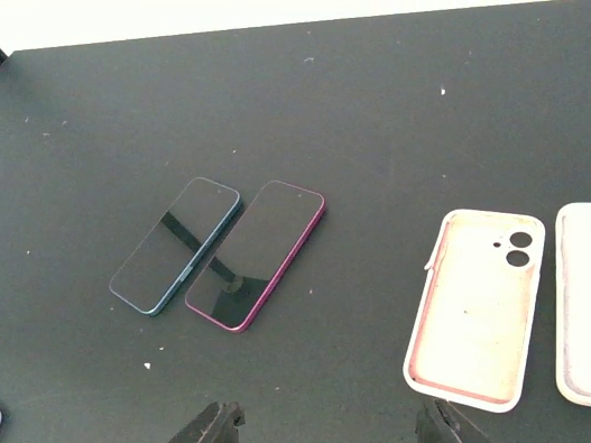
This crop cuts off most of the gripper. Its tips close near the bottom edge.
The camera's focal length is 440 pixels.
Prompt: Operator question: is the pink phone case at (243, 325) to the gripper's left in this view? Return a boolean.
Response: True

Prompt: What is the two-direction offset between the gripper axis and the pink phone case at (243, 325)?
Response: Move 7 cm left and 13 cm down.

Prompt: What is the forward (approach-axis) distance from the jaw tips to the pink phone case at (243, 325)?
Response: 23 cm in the pointing direction.

